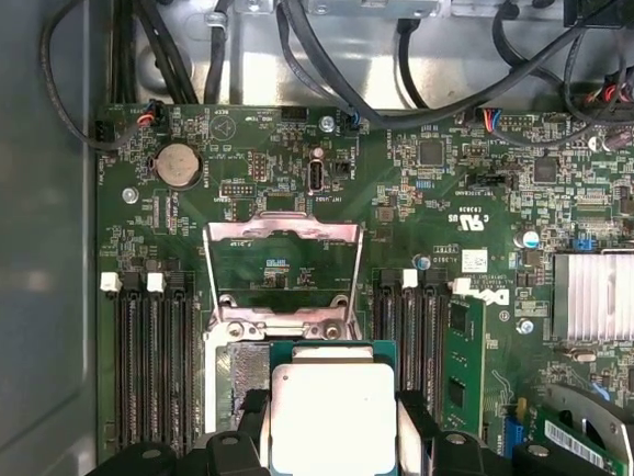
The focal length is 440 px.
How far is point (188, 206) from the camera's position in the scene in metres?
0.209

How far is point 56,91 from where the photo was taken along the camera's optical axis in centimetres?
16.7

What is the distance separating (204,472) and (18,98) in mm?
140

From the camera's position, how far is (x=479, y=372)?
7.26 inches

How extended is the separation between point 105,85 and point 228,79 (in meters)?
0.061

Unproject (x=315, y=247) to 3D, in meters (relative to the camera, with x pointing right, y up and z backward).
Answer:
(-0.001, -0.005, -0.213)

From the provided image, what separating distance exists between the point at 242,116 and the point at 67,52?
0.079 meters

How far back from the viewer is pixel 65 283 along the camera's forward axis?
0.183 metres

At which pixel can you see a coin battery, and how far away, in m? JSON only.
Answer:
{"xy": [176, 163], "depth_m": 0.203}

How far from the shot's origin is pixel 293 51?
0.225 metres

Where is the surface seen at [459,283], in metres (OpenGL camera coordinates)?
(0.064, -0.020, -0.196)

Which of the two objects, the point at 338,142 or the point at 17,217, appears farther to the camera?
the point at 338,142

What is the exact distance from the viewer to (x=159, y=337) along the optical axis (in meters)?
0.206

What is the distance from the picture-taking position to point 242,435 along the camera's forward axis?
4.38 inches

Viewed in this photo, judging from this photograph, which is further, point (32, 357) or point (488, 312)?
point (488, 312)

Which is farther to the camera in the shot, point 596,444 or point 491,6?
point 491,6

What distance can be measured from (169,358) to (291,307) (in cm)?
6.3

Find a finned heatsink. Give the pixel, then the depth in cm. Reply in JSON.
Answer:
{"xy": [607, 296], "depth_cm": 21.2}

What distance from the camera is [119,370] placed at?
0.676ft

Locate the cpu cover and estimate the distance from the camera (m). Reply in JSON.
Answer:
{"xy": [279, 224], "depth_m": 0.166}

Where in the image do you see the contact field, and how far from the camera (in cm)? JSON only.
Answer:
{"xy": [246, 371], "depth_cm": 20.7}
